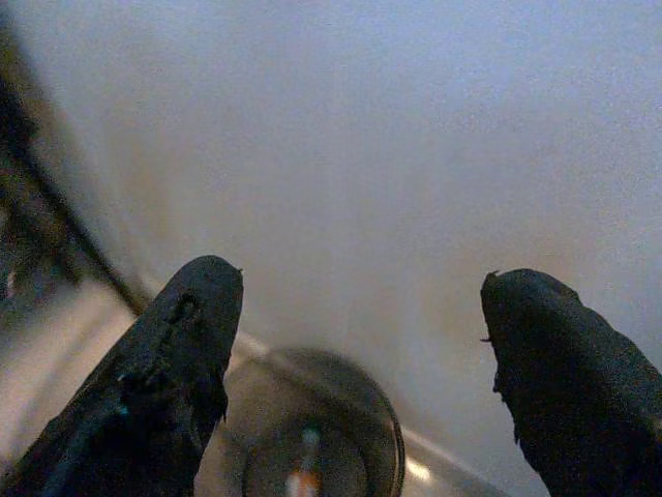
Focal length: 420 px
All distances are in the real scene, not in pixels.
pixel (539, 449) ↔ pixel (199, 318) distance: 66 mm
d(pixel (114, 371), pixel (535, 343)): 74 mm
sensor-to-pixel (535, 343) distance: 80 mm
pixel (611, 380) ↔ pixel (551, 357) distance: 12 mm
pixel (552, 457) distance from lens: 73 mm
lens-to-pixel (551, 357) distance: 75 mm
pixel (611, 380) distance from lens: 64 mm
